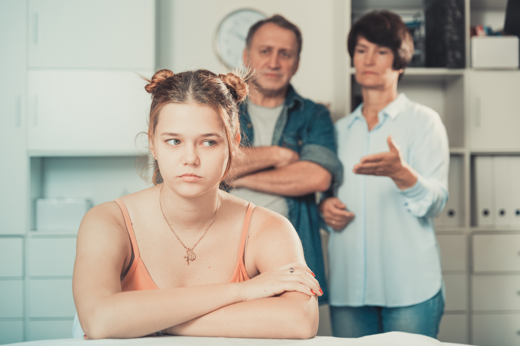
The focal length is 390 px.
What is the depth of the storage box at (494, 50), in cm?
220.9
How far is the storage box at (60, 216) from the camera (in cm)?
224.6
